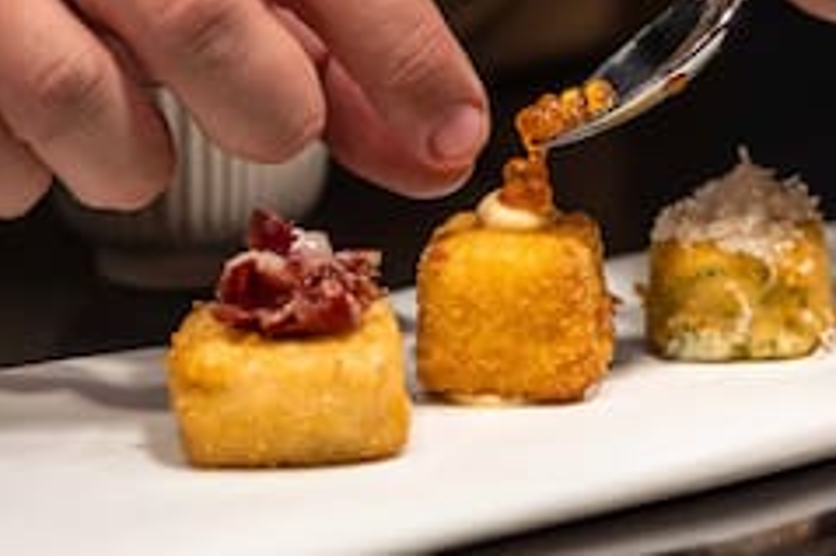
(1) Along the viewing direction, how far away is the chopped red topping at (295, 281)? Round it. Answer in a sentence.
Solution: As far as I can tell, the chopped red topping at (295, 281) is 84 centimetres from the camera.
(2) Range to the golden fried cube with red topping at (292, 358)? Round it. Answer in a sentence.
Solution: The golden fried cube with red topping at (292, 358) appears at a camera distance of 83 centimetres.
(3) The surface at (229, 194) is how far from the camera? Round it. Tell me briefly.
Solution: The surface at (229, 194) is at a depth of 95 centimetres.
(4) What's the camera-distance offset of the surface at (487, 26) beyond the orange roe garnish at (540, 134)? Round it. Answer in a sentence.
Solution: In this image, the surface at (487, 26) is behind the orange roe garnish at (540, 134) by roughly 24 centimetres.
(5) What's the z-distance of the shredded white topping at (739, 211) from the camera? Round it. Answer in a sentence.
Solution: From the lens, the shredded white topping at (739, 211) is about 90 centimetres away.
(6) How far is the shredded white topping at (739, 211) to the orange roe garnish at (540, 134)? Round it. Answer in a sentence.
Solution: The 3D distance between the shredded white topping at (739, 211) and the orange roe garnish at (540, 134) comes to 4 centimetres.
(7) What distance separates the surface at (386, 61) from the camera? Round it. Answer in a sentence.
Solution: From where the picture was taken, the surface at (386, 61) is about 87 centimetres away.
